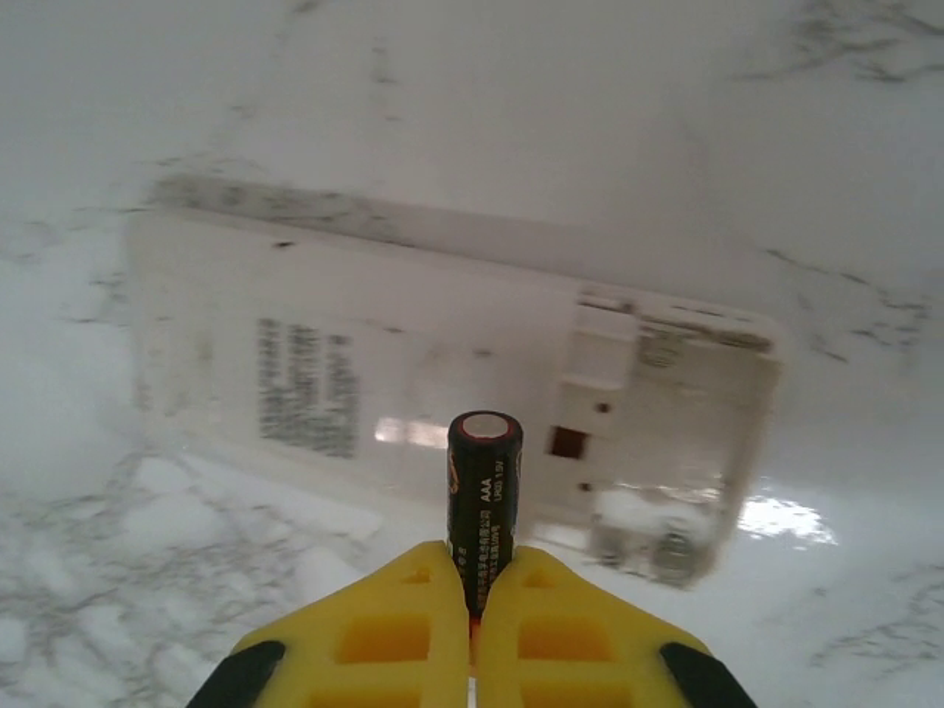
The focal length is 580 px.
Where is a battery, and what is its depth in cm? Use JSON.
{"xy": [487, 438], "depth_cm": 7.7}
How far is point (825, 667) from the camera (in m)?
0.116
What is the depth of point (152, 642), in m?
0.172
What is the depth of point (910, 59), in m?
0.085
